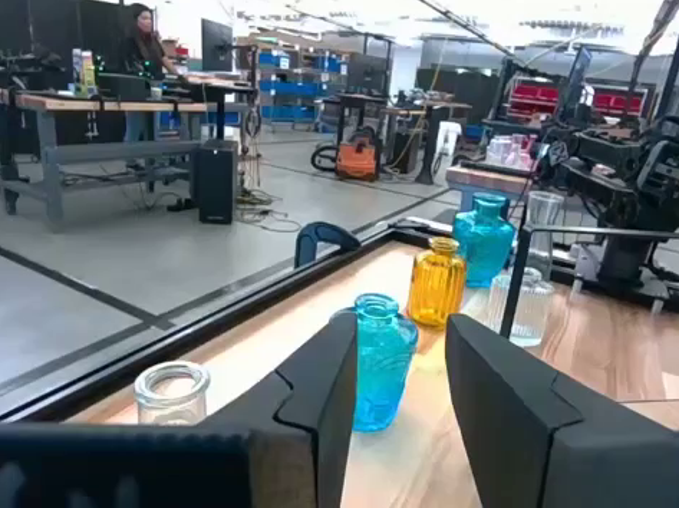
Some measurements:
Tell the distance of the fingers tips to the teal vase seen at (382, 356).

About 9.1 in.

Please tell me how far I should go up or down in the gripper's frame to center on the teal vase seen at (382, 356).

Down 5.1 in.

